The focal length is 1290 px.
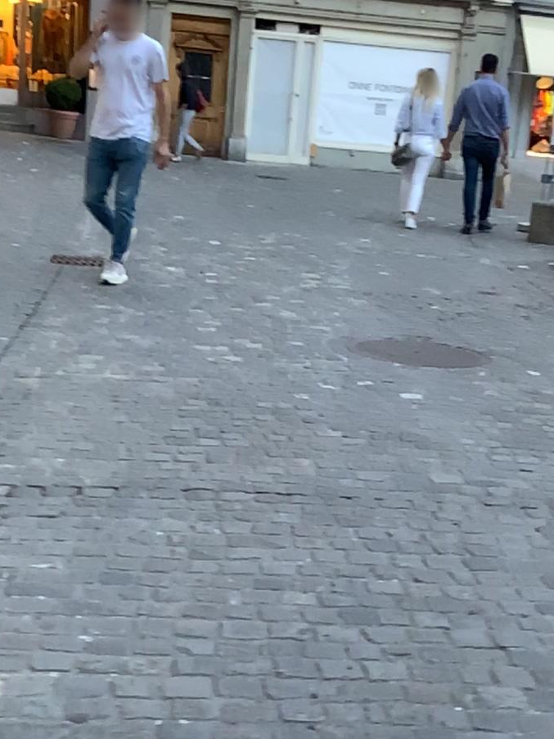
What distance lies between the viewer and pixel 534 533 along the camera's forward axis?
3826mm

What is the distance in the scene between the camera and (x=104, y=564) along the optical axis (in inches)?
132

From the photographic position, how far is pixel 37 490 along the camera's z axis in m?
3.92

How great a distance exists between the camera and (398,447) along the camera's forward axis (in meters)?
4.63

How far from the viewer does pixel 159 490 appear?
13.1ft

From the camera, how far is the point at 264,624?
119 inches

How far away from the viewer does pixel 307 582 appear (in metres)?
3.31

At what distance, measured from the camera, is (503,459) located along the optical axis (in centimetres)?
459

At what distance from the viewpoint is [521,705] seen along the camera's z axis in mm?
2699
